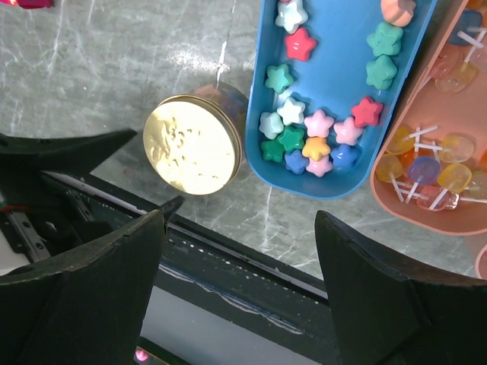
The gripper's remaining advance to be level with the gold-lidded tin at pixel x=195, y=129 is 0.10m.
The lateral correction needed for the gold-lidded tin is to the left.
Taken left-right from the claw, the blue tray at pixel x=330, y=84 is located 0.07m right.
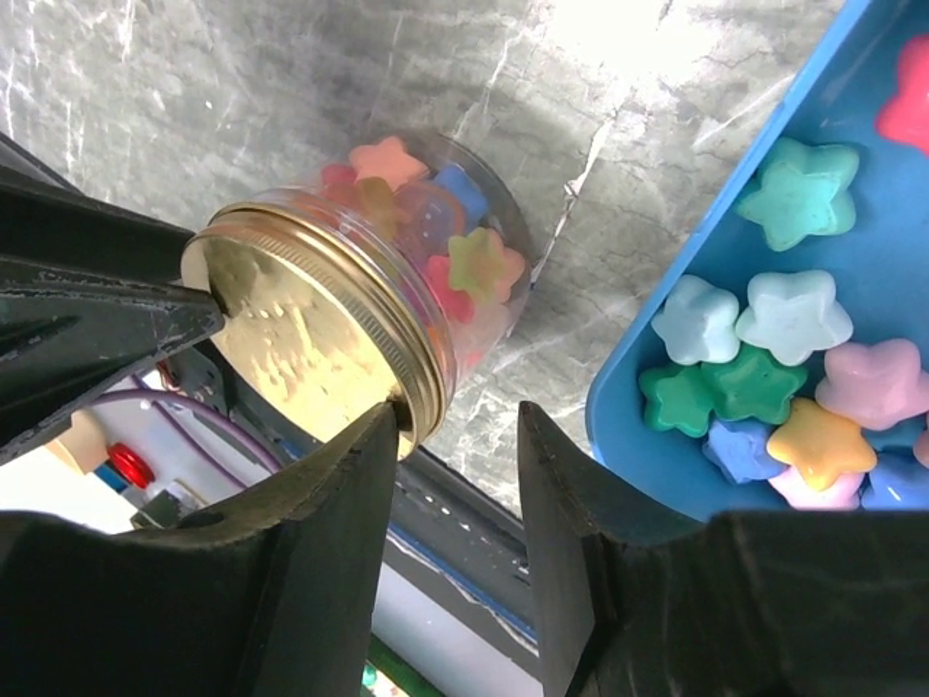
The lateral correction needed for the blue tray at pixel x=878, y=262 is to the right.
Taken left-right from the claw, the gold-lidded jar is located 0.03m left.
